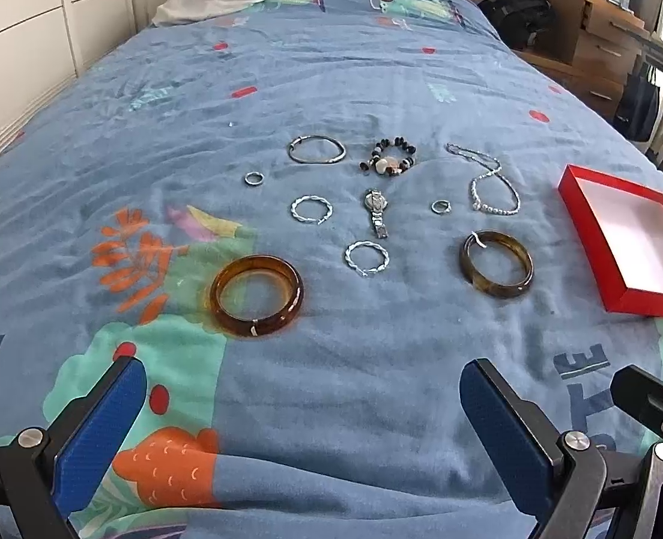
Which sits in front relative to the camera, the spot at 102,134 or the spot at 115,384?
A) the spot at 115,384
B) the spot at 102,134
A
What's the distance from my viewpoint to the spot at 288,311?
A) 1320 mm
B) 280 mm
C) 608 mm
B
The spot at 207,402 further away than the spot at 274,310?
A) No
B) Yes
A
Check whether the spot at 102,403 lies at a greater depth than the spot at 470,155.
A) No
B) Yes
A
Distance between the spot at 288,311 and the spot at 102,134 please
A) 443 mm
B) 211 mm
C) 931 mm
D) 100 mm
A
Find the real distance, not the image one, between the spot at 115,384 and the spot at 102,403.
9 mm
